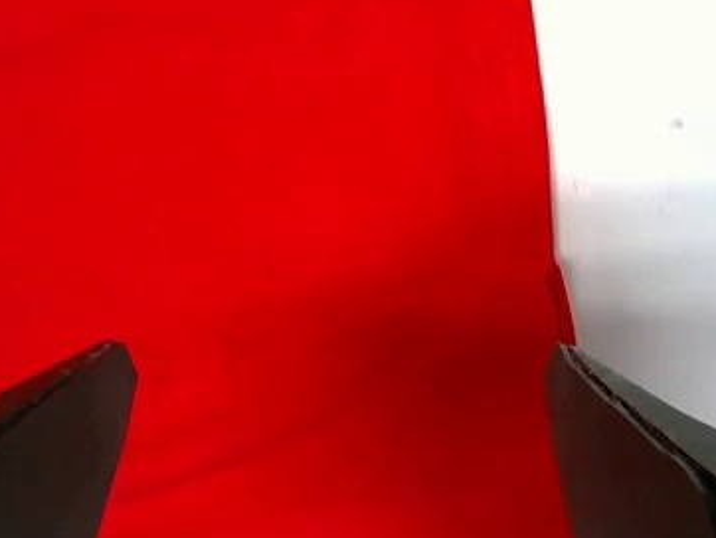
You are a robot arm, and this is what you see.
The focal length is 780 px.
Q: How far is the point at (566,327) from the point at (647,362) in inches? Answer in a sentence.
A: The vector from the point at (566,327) to the point at (647,362) has a length of 1.1 inches.
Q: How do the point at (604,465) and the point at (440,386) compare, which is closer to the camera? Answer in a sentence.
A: Between the point at (440,386) and the point at (604,465), the nearer to the camera turns out to be the point at (604,465).
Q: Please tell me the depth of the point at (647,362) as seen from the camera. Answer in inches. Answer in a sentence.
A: By my estimate, the point at (647,362) is 9.7 inches from the camera.
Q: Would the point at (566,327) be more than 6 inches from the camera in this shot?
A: yep
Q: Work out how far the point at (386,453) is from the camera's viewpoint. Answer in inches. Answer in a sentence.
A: The point at (386,453) sits 10.7 inches from the camera.
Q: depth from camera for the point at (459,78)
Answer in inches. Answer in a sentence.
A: The estimated depth of the point at (459,78) from the camera is 9.3 inches.
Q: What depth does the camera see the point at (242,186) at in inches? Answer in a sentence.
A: The camera is separated from the point at (242,186) by 10.2 inches.
